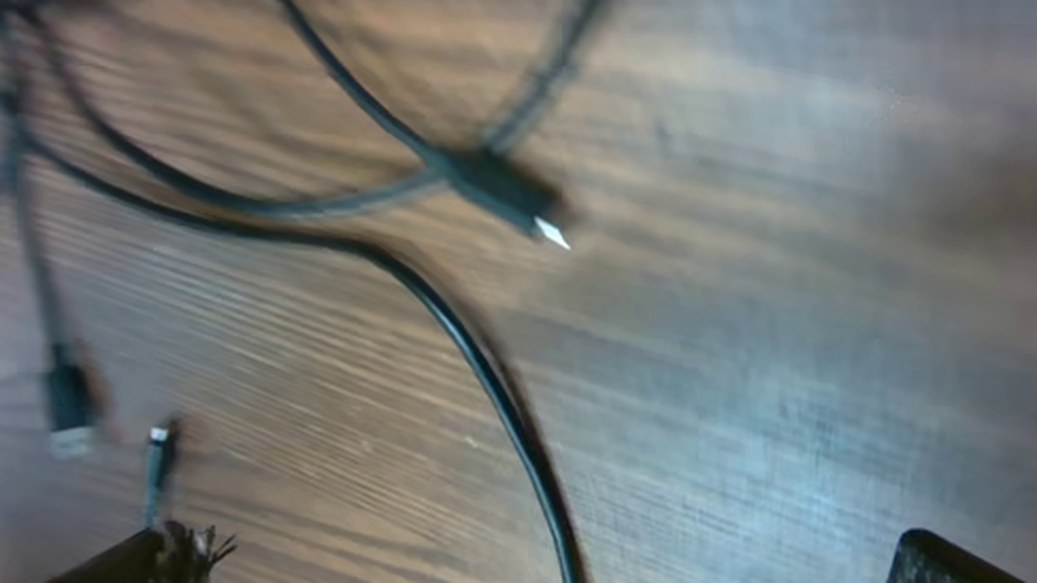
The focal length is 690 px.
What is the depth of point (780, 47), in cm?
13.4
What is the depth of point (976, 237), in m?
0.131
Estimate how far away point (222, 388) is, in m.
0.250
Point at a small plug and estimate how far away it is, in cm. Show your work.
Pixel: (492, 184)
Endpoints: (446, 156), (558, 222)
Size in pixels = √((558 - 446)² + (222 - 156)²) = 130 px
True size ≈ 3.3 cm
Depth = focal length × true size / size in pixels = 690 × 3.3 / 130 = 17.5 cm
